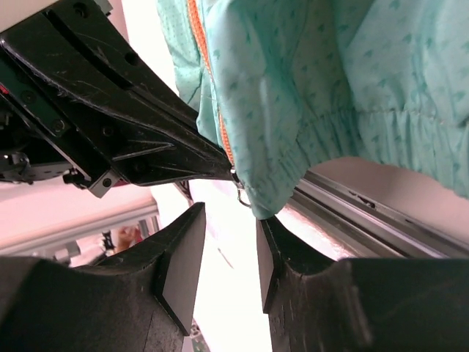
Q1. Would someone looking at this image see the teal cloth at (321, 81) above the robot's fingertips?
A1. Yes.

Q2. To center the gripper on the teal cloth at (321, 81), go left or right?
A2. Right.

